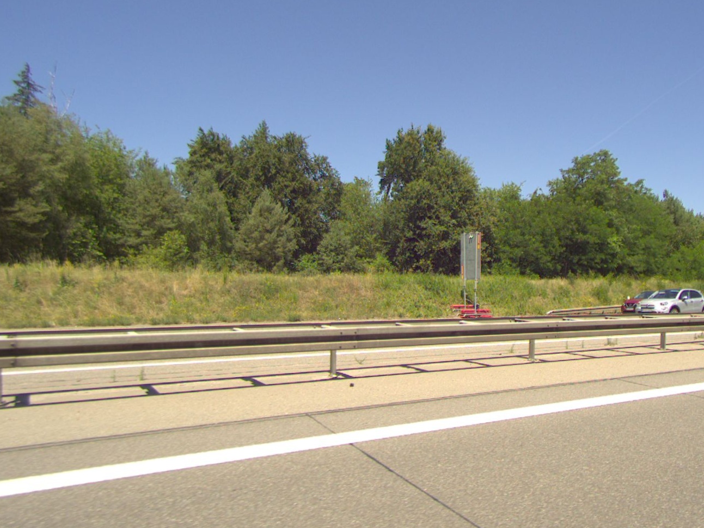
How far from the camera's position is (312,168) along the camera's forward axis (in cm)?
6676

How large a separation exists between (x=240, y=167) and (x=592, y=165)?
38690 millimetres

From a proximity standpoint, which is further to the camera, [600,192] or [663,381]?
[600,192]

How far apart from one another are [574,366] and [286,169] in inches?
2125

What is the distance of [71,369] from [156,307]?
697 inches

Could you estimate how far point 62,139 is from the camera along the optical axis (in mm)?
43234

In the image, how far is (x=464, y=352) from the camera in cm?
976

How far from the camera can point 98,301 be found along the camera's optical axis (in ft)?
81.6

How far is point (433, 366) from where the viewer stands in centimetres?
838

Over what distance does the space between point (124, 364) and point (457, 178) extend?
4330 centimetres

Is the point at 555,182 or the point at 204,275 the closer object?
the point at 204,275

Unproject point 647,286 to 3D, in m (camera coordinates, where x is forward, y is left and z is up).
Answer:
(42.18, -24.28, -1.77)

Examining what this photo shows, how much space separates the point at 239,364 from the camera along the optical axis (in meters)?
8.53

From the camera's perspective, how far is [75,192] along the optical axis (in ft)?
143

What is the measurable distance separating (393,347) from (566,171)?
50.6 meters

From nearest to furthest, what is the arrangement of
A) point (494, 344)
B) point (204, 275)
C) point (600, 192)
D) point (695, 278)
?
point (494, 344), point (204, 275), point (695, 278), point (600, 192)

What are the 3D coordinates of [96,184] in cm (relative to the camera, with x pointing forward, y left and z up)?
(4770, 2156, 645)

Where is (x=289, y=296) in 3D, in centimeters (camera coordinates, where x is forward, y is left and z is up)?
(2888, 326, -166)

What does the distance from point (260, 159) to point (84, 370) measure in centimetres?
5158

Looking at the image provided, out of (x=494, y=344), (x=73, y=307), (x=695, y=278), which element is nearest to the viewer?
(x=494, y=344)

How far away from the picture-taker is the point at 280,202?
57.4 metres

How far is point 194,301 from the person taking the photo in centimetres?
2643
